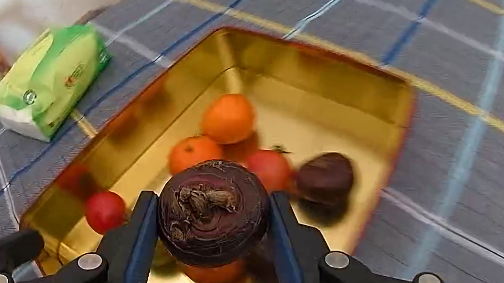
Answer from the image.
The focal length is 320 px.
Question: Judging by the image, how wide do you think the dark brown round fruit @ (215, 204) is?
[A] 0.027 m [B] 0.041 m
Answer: B

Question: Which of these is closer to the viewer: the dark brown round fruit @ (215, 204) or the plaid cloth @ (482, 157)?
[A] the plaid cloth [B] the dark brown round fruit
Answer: B

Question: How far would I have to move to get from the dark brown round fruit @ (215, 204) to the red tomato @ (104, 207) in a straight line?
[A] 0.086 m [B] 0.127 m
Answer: B

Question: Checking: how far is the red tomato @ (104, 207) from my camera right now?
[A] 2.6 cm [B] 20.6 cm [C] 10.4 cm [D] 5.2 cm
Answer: B

